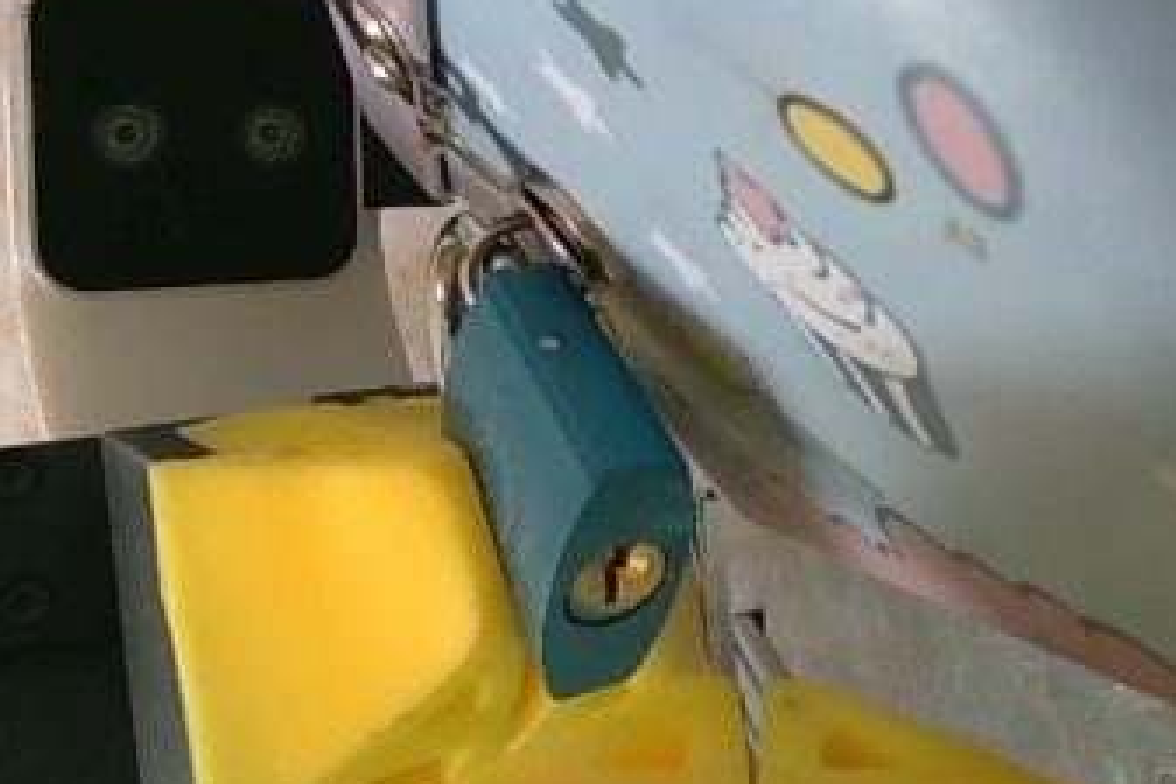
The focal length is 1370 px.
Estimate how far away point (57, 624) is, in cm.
16.0
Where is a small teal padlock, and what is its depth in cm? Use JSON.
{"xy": [582, 474], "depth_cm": 10.2}
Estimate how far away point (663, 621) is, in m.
0.11
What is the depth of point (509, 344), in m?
0.11
